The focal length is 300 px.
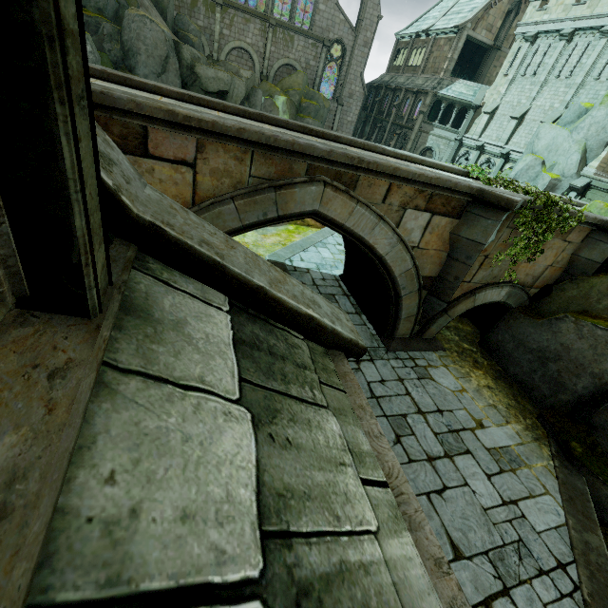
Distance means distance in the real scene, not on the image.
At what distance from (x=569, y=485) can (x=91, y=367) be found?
9979 mm

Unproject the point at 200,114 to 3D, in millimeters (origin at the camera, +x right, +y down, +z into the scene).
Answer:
(-1673, -3076, 4934)

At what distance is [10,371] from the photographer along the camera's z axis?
2.98 feet

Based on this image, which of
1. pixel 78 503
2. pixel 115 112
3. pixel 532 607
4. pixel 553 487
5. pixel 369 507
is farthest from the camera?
pixel 553 487

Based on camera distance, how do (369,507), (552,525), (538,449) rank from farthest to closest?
(538,449) > (552,525) > (369,507)

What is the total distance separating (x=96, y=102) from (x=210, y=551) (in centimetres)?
576

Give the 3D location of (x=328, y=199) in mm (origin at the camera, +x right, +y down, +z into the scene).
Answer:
(499, -2162, 6262)

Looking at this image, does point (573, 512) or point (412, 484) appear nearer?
point (412, 484)

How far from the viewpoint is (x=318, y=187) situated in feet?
19.9

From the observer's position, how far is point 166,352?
4.53 ft

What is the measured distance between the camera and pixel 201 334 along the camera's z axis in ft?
5.41

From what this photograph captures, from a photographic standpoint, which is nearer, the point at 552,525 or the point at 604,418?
the point at 552,525

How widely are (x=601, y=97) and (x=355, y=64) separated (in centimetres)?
2263

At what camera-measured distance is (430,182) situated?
21.9 feet

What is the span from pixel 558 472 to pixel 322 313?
8478 millimetres

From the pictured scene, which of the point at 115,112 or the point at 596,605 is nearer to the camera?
the point at 115,112

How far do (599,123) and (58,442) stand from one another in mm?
31557

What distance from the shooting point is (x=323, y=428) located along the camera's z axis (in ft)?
6.02

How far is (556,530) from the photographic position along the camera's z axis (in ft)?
20.1

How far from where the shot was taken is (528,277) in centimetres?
987

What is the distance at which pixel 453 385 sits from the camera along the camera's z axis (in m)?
8.95

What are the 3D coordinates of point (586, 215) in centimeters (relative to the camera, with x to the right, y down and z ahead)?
(801, -252, 862)

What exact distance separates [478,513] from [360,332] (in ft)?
17.5
